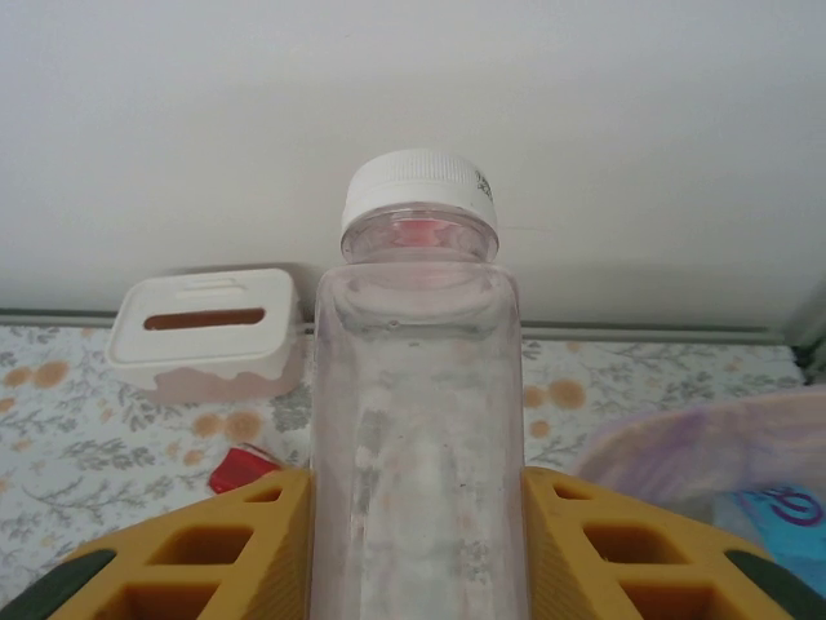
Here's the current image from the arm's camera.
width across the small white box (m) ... 0.196
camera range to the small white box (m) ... 0.531
